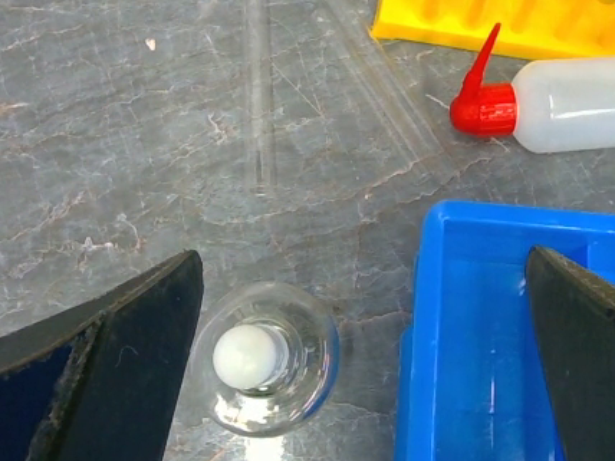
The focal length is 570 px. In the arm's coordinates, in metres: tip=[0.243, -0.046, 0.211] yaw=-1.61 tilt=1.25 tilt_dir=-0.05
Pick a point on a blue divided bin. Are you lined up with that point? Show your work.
Blue divided bin: pixel (479, 457)
Where the gripper would land if lowered vertically: (357, 347)
Error right in the image ≈ 0.068 m
Error up in the image ≈ -0.060 m
Image right, in the arm's axes = (cos(yaw), sin(yaw)) = (cos(-1.61), sin(-1.61)) = (-0.039, -0.999)
Image up, in the arm's axes = (-sin(yaw), cos(yaw)) = (0.999, -0.039)
Move = error right · image right + error up · image up = 0.068 · (-0.039, -0.999) + (-0.060) · (0.999, -0.039) = (-0.063, -0.066) m
New position = tip + move = (0.243, -0.046) + (-0.063, -0.066) = (0.180, -0.112) m
Length of the move = √((-0.063)² + (-0.066)²) = 0.091 m
Lined up (within 0.02 m)? 0.091 ≥ 0.02, so no
